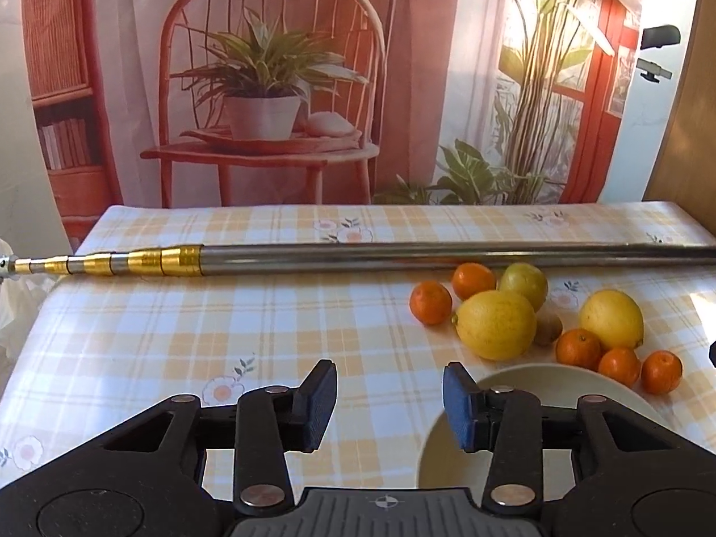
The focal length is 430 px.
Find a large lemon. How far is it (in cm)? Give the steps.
Location: (497, 322)
Edge pixels: (455, 325), (536, 325)
Size in pixels = 536 − 455 = 81 px
True size ≈ 6.2 cm
Distance from the camera = focal length × true size / size in pixels = 430 × 6.2 / 81 = 32.9 cm
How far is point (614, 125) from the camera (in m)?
0.76
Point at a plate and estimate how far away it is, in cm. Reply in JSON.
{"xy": [444, 466], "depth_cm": 23.6}
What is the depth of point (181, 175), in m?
0.76
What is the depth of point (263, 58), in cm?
64.5
